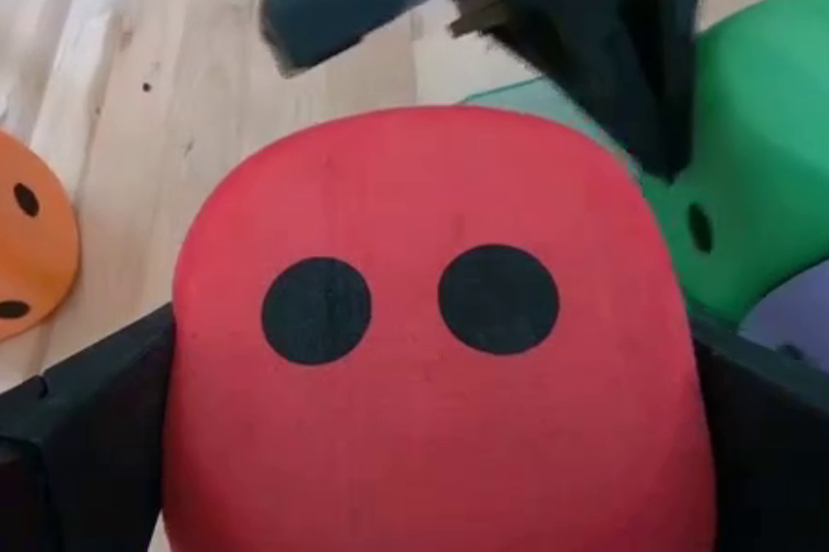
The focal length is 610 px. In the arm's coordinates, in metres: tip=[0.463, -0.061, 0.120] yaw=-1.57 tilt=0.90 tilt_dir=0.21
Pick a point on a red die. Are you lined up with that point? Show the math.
Red die: at (431, 331)
Spot straight below the gripper: (409, 328)
Offset right in the image: about 0.007 m
Offset up in the image: about -0.008 m
Image right, in the arm's axes = (cos(yaw), sin(yaw)) = (cos(-1.57), sin(-1.57)) = (0.001, -1.000)
Image up, in the arm's axes = (-sin(yaw), cos(yaw)) = (1.000, 0.001)
Move = offset right * image right + offset up * image up = 0.007 * (0.001, -1.000) + (-0.008) * (1.000, 0.001) = (-0.008, -0.007) m
New position = tip + move = (0.463, -0.061) + (-0.008, -0.007) = (0.455, -0.068) m
Distance to move = sqrt((-0.008)^2 + (-0.007)^2) = 0.011 m
Lined up (within 0.02 m)? 0.011 < 0.02, so yes
